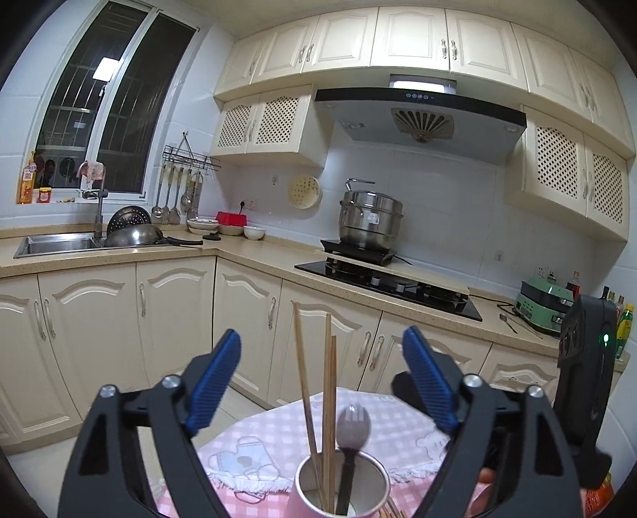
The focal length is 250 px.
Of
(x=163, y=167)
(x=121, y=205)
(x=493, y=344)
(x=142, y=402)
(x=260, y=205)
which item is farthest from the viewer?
(x=260, y=205)

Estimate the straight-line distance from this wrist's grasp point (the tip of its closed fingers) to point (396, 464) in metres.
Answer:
0.291

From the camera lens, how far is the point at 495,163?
3.263ft

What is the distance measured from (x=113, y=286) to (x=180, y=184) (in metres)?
0.932

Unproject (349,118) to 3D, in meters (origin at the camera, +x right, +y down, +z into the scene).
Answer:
(0.144, -0.745, 1.069)

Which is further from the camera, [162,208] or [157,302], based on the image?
[162,208]

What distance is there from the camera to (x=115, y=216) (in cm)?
84.6

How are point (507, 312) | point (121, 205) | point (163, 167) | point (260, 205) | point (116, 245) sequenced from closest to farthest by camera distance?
1. point (116, 245)
2. point (507, 312)
3. point (121, 205)
4. point (163, 167)
5. point (260, 205)

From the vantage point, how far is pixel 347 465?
171 millimetres

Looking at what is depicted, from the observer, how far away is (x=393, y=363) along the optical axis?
0.784 metres

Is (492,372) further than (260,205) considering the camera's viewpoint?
No

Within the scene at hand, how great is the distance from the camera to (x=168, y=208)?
1.301 meters

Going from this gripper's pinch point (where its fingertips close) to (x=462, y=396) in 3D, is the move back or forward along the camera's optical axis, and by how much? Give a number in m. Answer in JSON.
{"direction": "back", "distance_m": 0.060}

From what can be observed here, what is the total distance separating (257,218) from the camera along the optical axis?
5.602ft

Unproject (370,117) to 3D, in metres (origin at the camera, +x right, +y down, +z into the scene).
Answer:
(0.239, -0.722, 1.015)

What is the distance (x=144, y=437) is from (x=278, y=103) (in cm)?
185.6

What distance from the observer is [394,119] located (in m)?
0.974

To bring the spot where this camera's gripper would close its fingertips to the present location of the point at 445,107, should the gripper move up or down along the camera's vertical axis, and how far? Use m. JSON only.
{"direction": "up", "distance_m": 0.629}

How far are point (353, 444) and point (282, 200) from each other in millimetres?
1570

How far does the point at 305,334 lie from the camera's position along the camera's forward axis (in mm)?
931

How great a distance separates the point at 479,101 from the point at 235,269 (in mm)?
1243

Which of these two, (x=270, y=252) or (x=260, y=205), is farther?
(x=260, y=205)

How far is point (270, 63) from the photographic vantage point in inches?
41.67

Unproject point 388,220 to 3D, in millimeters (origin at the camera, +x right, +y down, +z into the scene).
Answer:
(287, -197, 1008)

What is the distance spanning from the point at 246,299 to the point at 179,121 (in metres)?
1.215

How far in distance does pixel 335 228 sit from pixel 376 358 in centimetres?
86.2

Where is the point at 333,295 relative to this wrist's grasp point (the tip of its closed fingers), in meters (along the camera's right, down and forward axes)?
(0.045, 0.065, 0.733)
